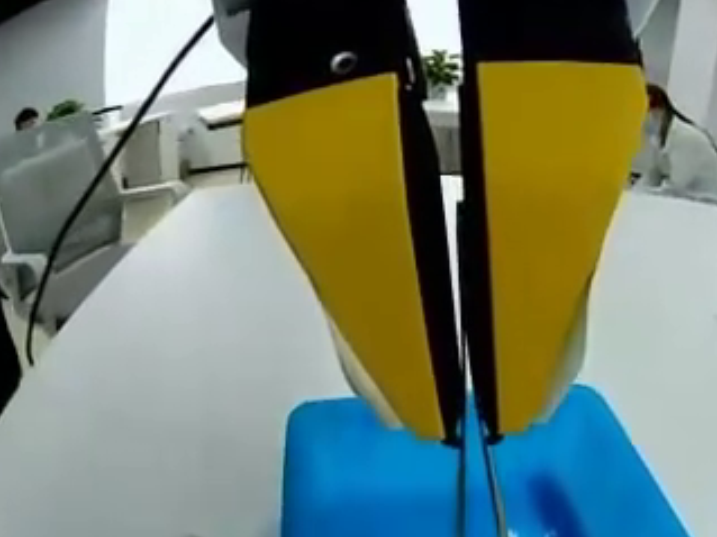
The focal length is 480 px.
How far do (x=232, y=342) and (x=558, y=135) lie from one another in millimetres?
293

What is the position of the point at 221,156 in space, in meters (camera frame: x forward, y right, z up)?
(4.489, -1.378, 1.135)

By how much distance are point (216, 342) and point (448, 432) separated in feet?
0.927

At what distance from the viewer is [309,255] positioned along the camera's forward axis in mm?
59

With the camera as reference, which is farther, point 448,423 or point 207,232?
point 207,232

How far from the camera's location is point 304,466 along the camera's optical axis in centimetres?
15.6

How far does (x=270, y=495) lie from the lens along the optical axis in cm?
19.3

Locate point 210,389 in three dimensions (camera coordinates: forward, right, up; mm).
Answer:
(270, -91, -66)

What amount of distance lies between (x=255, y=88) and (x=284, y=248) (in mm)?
416

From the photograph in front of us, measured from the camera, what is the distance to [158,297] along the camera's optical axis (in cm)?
39.4

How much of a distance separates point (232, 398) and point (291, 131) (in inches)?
9.01

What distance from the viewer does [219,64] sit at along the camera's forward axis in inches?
162.63

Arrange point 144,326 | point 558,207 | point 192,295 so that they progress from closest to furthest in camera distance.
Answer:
point 558,207 → point 144,326 → point 192,295

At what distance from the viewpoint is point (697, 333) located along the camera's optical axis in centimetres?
30.1

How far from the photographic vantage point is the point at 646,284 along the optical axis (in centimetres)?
38.2

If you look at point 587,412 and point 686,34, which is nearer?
point 587,412

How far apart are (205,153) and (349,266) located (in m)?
4.826

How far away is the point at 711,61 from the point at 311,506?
4.480m

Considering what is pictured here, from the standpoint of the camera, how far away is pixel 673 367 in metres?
0.262

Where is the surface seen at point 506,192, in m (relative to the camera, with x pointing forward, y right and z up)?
(0.054, 0.017, 0.009)

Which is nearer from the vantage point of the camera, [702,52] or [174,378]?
[174,378]

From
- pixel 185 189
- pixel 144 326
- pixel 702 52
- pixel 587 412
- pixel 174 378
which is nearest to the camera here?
pixel 587 412

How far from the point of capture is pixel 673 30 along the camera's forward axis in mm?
3405
